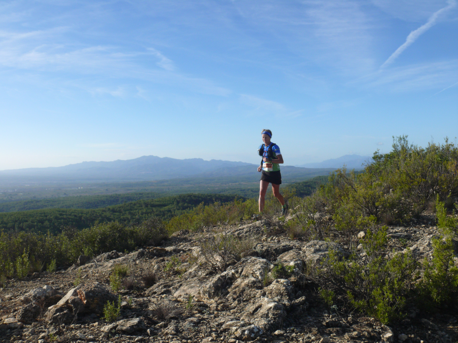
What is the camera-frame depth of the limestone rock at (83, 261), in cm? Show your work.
Opposite edges: (77, 260), (90, 260)
Actual size across the line of sight ~ 15.3 cm
Size in the image = 90 - 77 = 13 px
Focal length ~ 460 px
Distance = focal length * actual size / size in the image = 460 * 15.3 / 13 = 541.4 cm
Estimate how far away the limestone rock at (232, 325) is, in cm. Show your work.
Opposite edges: (221, 327), (244, 324)
Actual size across the line of sight ~ 17.2 cm
Size in the image = sqrt((244 - 221)**2 + (327 - 324)**2) = 23 px
Distance = focal length * actual size / size in the image = 460 * 17.2 / 23 = 344.0 cm
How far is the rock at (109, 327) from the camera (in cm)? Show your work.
Opposite edges: (100, 330), (117, 325)
Actual size across the line of sight ~ 14.6 cm
Size in the image = sqrt((117 - 100)**2 + (330 - 325)**2) = 18 px
Distance = focal length * actual size / size in the image = 460 * 14.6 / 18 = 373.1 cm
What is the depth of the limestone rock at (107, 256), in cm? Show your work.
Opposite edges: (95, 259), (118, 253)
Actual size across the line of sight ~ 33.7 cm
Size in the image = sqrt((118 - 95)**2 + (259 - 253)**2) = 24 px
Distance = focal length * actual size / size in the image = 460 * 33.7 / 24 = 645.9 cm
